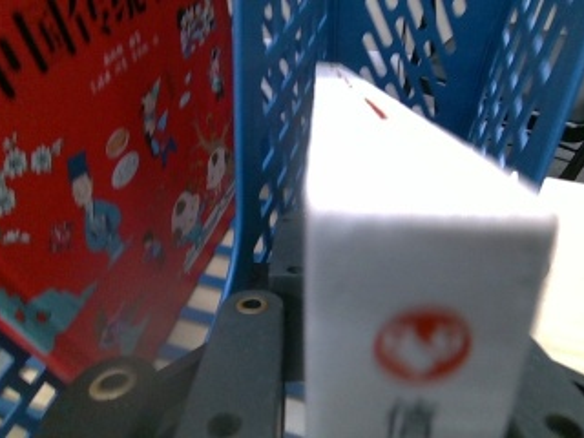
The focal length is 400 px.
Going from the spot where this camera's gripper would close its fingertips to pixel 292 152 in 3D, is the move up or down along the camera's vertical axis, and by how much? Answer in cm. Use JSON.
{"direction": "up", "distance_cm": 3.7}

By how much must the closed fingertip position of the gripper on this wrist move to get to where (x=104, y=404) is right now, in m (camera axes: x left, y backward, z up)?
(0.039, 0.056, -0.018)

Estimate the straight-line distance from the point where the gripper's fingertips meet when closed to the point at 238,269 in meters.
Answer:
0.030

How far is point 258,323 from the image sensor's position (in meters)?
0.069

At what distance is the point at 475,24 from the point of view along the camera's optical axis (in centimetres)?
18.8

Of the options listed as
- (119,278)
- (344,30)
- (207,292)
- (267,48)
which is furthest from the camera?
(207,292)

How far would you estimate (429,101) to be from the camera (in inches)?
8.72

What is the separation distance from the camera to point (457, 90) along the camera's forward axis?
8.31 inches

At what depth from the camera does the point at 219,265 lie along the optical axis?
0.824 ft

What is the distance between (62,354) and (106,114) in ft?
0.293

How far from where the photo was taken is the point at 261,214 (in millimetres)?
138

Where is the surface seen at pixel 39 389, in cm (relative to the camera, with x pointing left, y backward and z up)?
(10.6, -16.9, -7.2)

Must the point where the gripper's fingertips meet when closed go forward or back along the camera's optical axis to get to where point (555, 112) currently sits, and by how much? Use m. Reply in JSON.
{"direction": "back", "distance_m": 0.021}

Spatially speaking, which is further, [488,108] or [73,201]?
[488,108]

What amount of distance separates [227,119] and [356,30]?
0.288 ft

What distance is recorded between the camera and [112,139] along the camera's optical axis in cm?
14.8

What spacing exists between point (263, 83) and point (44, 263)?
9.2 centimetres

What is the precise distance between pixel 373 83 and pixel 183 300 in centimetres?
16.5

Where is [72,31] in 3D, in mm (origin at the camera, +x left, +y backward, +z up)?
(67, -122, 57)

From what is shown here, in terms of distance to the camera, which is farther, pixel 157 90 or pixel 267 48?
pixel 157 90

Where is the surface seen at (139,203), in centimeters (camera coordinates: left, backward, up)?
(6.5, -17.1, 0.7)

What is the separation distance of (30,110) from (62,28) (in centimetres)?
2.7

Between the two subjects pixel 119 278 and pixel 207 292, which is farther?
pixel 207 292

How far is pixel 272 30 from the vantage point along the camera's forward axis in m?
0.130

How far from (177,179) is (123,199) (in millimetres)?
40

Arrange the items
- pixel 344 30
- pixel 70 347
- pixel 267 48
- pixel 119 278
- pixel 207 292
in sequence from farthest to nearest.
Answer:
pixel 207 292 → pixel 344 30 → pixel 119 278 → pixel 70 347 → pixel 267 48

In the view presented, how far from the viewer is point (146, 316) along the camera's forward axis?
0.194 m
